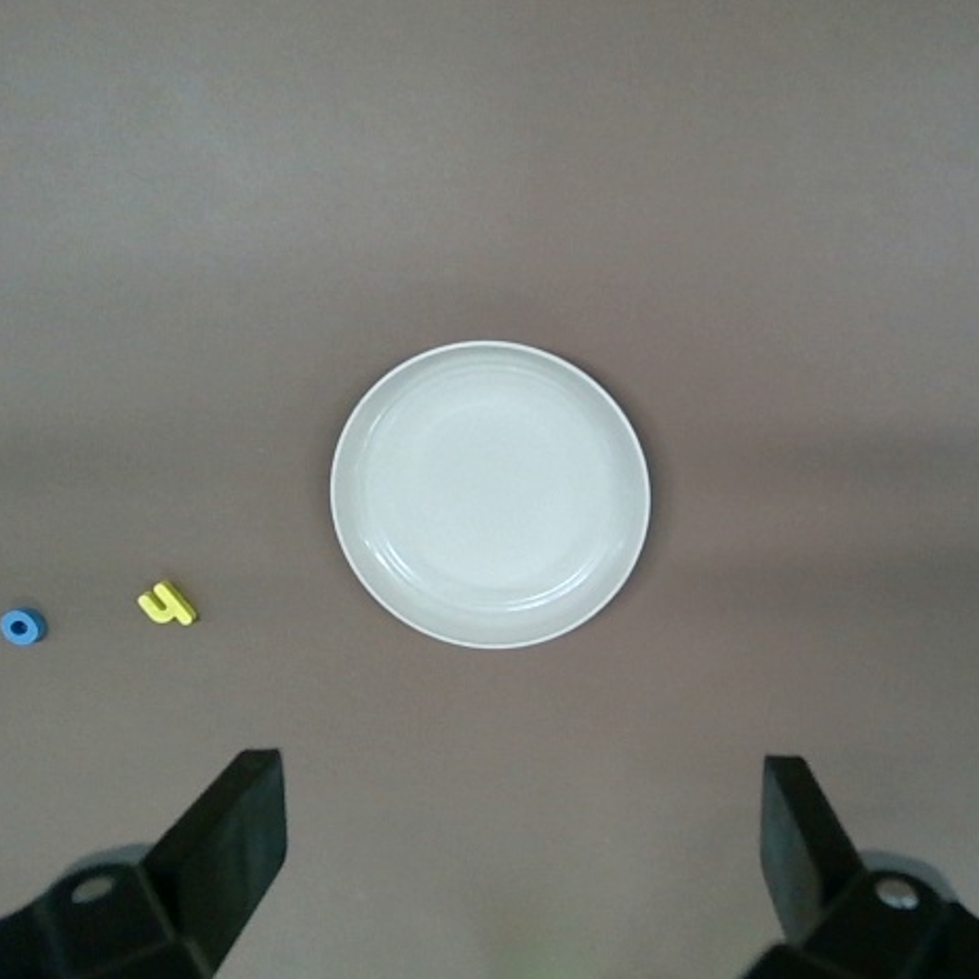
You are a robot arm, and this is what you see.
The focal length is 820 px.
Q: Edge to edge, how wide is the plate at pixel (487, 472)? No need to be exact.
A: 20 cm
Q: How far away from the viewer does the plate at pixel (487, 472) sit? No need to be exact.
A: 53 cm
